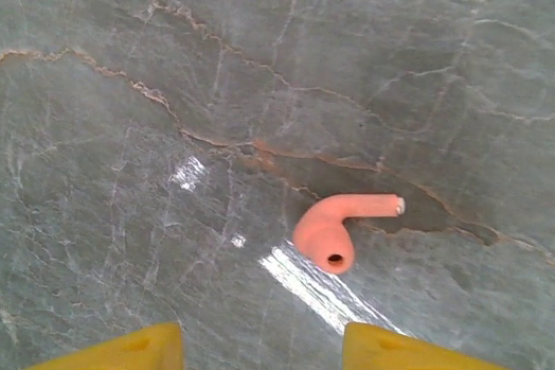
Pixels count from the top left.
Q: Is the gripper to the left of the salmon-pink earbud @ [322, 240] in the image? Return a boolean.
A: True
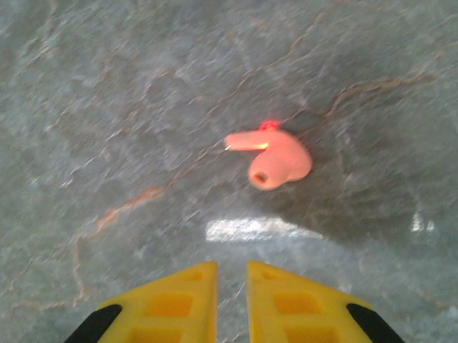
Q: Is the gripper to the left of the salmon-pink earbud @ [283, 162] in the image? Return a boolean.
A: True
